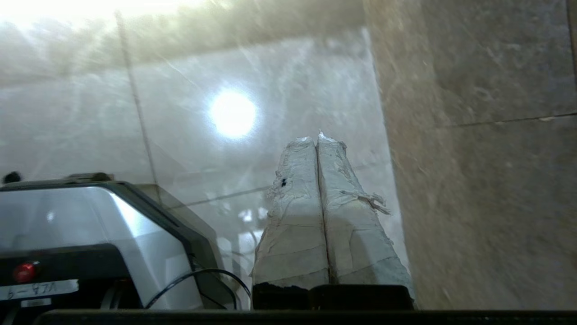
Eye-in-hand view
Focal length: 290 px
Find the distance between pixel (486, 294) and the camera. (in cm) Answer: 50.6 centimetres
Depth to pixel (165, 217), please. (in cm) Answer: 49.1 centimetres
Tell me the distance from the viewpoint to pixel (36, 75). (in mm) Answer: 619 millimetres
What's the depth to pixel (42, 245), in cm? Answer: 42.2 centimetres
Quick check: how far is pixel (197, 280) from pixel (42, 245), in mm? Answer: 234 millimetres
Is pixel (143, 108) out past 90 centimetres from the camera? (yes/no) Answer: no
